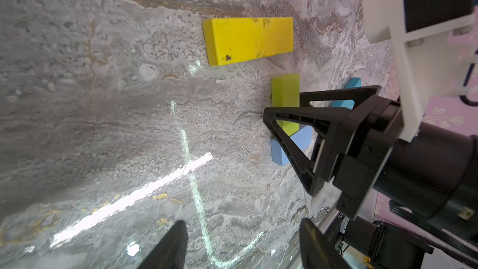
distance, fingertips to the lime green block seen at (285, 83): 13.1 cm
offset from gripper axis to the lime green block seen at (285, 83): 4.1 cm right; 3.8 cm up
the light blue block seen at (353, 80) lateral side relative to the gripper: right
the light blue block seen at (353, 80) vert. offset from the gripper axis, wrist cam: 0.6 cm up
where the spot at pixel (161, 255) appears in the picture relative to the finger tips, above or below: below
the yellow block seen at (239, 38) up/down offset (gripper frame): 7.8 cm up
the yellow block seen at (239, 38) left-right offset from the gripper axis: 0.3 cm left
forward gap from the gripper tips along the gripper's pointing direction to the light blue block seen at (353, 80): 24.9 cm
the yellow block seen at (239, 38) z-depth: 13.8 cm
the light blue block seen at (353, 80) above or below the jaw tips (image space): above
